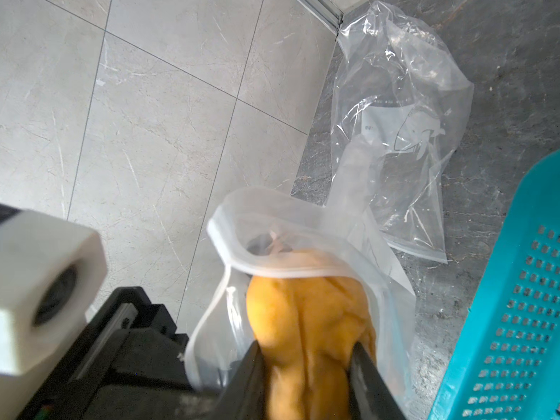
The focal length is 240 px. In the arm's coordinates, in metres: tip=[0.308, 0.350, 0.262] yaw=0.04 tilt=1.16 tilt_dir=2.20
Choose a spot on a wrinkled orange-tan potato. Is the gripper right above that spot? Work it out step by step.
Wrinkled orange-tan potato: pixel (306, 308)
Where the gripper would land: (466, 341)
Offset right in the image ≈ 0.017 m (measured in the arm's xy plane; from this camera angle, the point appears left of the landing spot)
Offset up in the image ≈ 0.013 m
Image right, in the arm's axes = (cos(yaw), sin(yaw)) = (cos(0.04), sin(0.04)) = (0.999, 0.040)
Image up, in the arm's axes = (-sin(yaw), cos(yaw)) = (-0.040, 0.999)
Move = offset right × image right + offset up × image up = 0.017 × (0.999, 0.040) + 0.013 × (-0.040, 0.999) = (0.016, 0.014) m
New position = tip + move = (0.308, 0.350) + (0.016, 0.014) = (0.324, 0.364) m
Length of the move = √(0.016² + 0.014²) = 0.021 m
Lined up (within 0.02 m)? 0.021 ≥ 0.02, so no
